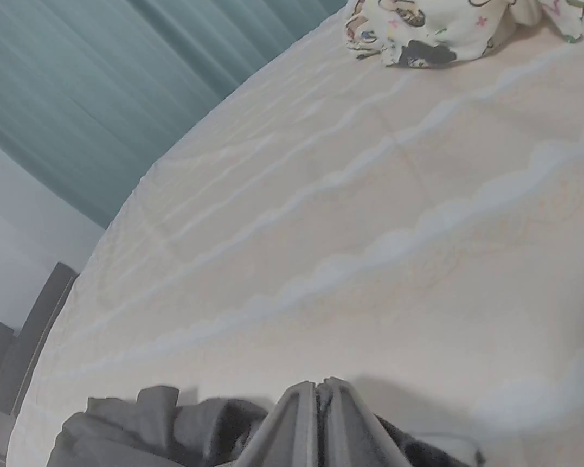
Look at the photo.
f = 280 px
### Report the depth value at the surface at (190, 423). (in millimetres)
~116 millimeters

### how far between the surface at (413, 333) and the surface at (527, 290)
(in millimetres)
~42 millimeters

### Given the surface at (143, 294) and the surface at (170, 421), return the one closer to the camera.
the surface at (170, 421)

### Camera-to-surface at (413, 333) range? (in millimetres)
~93 millimeters

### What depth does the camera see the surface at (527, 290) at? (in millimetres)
~73 millimeters

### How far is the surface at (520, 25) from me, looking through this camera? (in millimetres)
~146 millimeters

